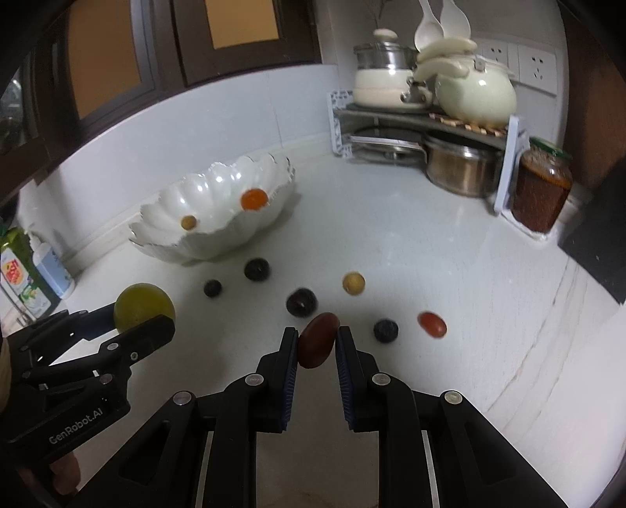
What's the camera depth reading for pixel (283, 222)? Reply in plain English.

The range from the camera to pixel (283, 222) is 35.7 cm.

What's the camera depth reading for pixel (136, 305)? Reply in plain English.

The range from the camera to pixel (136, 305) is 12.4 cm.

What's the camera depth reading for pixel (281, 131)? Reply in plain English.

The range from the camera to pixel (281, 131) is 49.9 cm.

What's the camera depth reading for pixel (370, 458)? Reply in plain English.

The range from the camera to pixel (370, 458) is 12.9 cm.

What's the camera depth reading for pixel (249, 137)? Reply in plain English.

The range from the camera to pixel (249, 137) is 47.0 cm.

